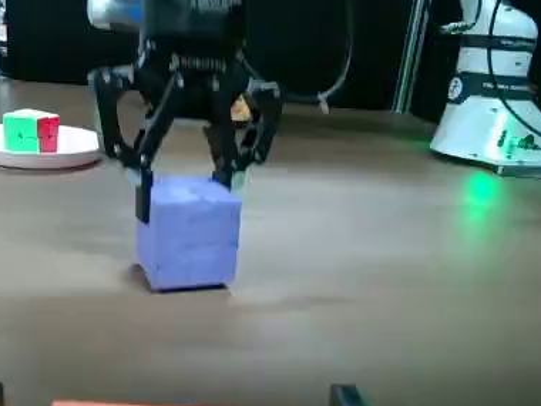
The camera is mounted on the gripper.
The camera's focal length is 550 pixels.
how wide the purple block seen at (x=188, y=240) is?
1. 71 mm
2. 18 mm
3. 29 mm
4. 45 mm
1
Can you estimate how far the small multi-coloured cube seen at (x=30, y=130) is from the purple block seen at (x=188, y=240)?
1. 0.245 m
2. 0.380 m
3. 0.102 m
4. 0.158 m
2
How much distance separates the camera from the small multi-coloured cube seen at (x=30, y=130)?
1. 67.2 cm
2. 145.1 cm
1
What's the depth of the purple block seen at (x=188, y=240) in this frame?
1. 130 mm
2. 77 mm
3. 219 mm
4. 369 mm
4
